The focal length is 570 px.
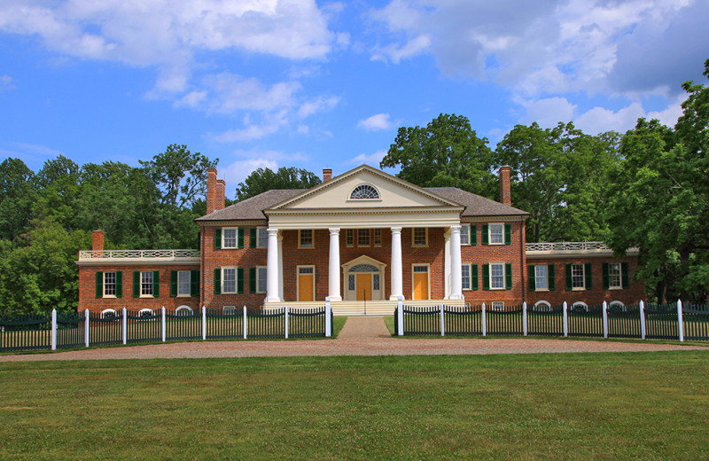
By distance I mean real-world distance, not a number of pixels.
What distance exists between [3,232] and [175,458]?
65959 millimetres

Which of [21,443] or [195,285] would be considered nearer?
[21,443]

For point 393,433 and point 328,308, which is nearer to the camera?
point 393,433

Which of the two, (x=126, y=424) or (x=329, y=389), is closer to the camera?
(x=126, y=424)

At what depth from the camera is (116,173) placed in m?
67.7

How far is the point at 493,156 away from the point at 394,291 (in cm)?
2419

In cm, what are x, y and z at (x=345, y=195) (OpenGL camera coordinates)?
(-57, 215, -3472)

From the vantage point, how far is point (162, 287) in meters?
39.0

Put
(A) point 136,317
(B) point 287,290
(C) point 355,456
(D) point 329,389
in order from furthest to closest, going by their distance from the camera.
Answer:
(B) point 287,290, (A) point 136,317, (D) point 329,389, (C) point 355,456

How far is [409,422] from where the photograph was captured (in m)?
8.52

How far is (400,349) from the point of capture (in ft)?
55.9

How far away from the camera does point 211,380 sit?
40.5 ft

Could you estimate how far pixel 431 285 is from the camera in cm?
3709

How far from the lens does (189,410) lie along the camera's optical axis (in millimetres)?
9594

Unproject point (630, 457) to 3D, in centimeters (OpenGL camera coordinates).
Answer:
(339, -278, -696)

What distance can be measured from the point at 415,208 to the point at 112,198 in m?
34.3

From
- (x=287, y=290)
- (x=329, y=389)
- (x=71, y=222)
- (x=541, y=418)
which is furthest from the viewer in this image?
(x=71, y=222)

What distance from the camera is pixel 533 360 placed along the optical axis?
14500 millimetres

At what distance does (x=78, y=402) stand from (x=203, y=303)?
28.0 meters

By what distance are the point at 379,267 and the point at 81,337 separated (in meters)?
21.1

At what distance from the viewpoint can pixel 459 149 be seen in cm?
5181

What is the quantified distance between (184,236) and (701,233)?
44606 mm

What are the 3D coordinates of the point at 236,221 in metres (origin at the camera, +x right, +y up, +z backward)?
(-7.95, 0.63, -38.00)
